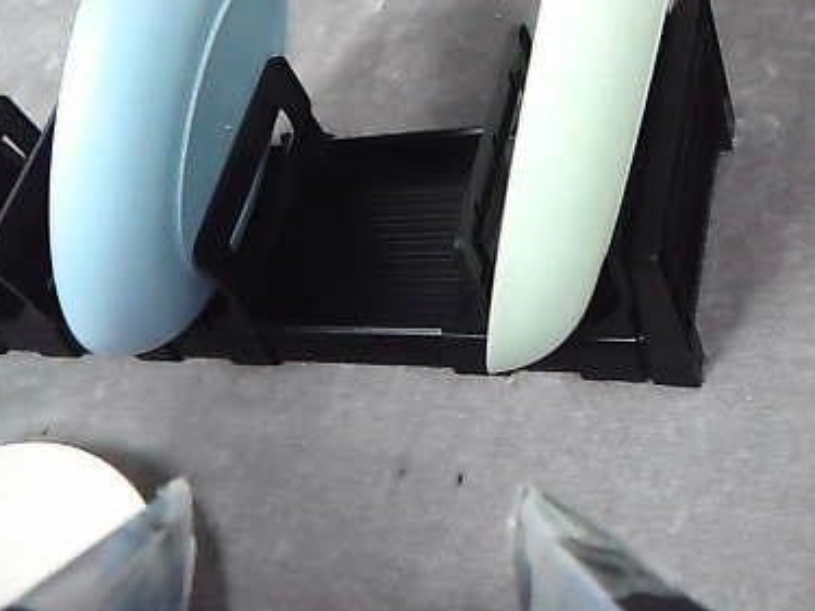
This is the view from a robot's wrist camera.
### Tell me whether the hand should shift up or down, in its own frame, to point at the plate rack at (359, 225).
down

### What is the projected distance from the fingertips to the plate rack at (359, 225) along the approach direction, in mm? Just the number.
323

